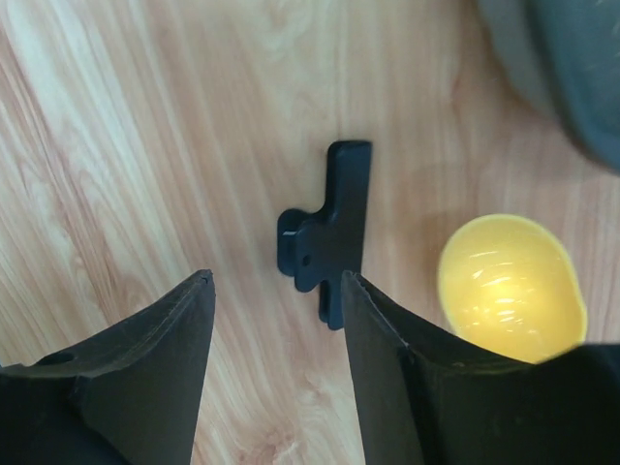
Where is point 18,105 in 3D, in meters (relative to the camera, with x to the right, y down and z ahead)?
(-0.115, -0.051, 0.155)

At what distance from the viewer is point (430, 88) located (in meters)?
0.196

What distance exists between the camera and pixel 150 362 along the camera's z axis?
75 mm

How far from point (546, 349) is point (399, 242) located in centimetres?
9.8

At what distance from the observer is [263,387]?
244 mm

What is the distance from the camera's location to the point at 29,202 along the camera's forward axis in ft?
0.559

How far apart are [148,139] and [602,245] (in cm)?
26.6

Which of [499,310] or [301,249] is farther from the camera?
[499,310]

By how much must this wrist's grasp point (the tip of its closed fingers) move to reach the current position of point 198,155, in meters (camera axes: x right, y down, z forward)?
(-0.033, -0.051, 0.033)

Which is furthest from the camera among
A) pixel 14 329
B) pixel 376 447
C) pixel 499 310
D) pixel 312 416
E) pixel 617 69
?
pixel 312 416

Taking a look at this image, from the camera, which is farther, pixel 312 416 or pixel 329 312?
pixel 312 416

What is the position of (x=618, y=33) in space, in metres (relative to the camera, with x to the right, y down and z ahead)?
(0.137, -0.089, 0.194)

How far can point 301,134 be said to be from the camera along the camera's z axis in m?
0.189

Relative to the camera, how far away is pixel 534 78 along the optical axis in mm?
157

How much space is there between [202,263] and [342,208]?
0.240 ft

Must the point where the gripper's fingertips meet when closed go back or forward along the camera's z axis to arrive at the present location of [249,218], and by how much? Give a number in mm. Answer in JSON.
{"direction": "forward", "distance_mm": 51}

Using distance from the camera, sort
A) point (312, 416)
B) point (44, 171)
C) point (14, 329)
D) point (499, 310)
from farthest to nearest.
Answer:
point (312, 416) > point (499, 310) > point (14, 329) > point (44, 171)

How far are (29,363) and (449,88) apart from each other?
24.8 cm

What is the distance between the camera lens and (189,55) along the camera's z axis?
16.4 centimetres

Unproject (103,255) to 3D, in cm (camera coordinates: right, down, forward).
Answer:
(-9.7, 1.1, 18.8)

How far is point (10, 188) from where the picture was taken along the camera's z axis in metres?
0.166

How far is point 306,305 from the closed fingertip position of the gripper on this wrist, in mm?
84

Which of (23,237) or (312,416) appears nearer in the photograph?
(23,237)

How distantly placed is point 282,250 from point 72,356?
13.9 cm

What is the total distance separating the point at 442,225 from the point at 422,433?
0.173m

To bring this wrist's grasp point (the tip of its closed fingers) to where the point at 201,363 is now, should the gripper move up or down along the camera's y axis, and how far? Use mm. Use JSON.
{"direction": "down", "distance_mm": 22}

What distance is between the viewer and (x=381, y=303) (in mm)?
109
